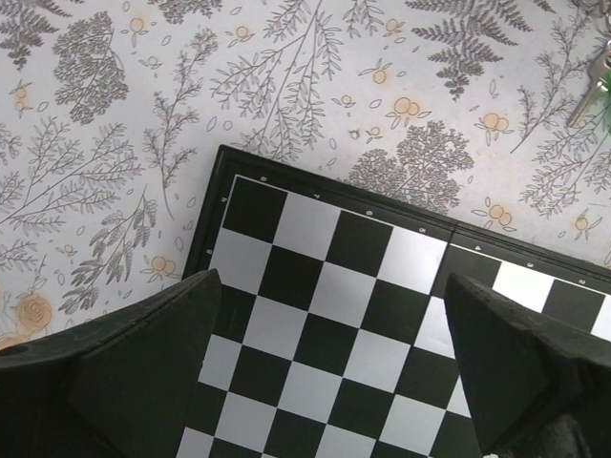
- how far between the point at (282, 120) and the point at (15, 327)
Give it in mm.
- 252 mm
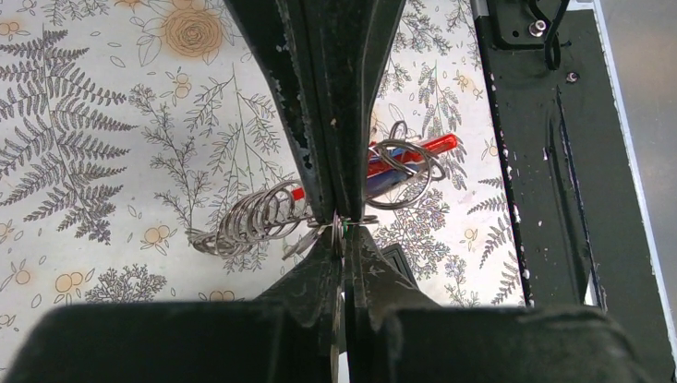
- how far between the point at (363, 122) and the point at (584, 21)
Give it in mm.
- 379 mm
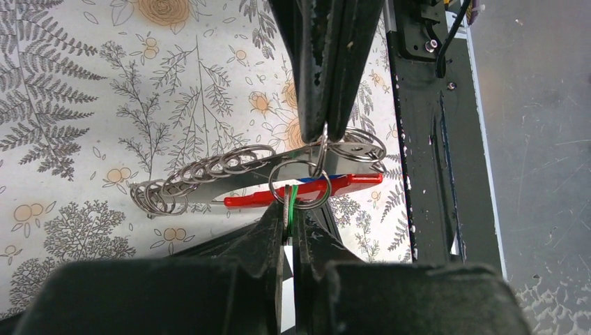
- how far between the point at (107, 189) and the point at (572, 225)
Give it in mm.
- 552 mm
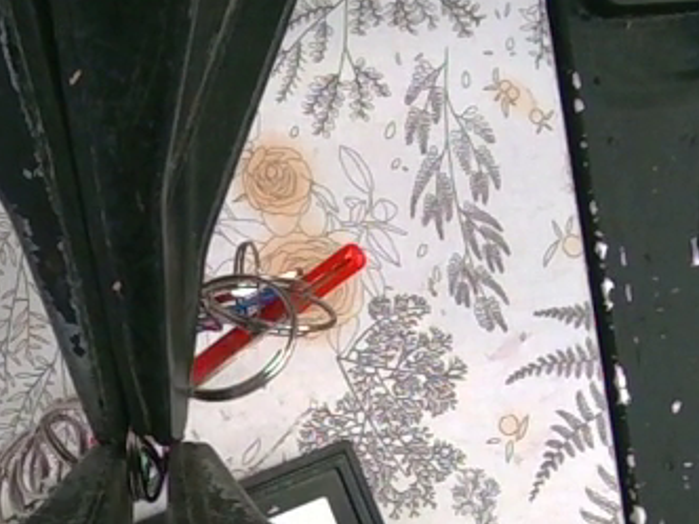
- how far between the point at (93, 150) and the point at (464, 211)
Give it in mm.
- 271 mm
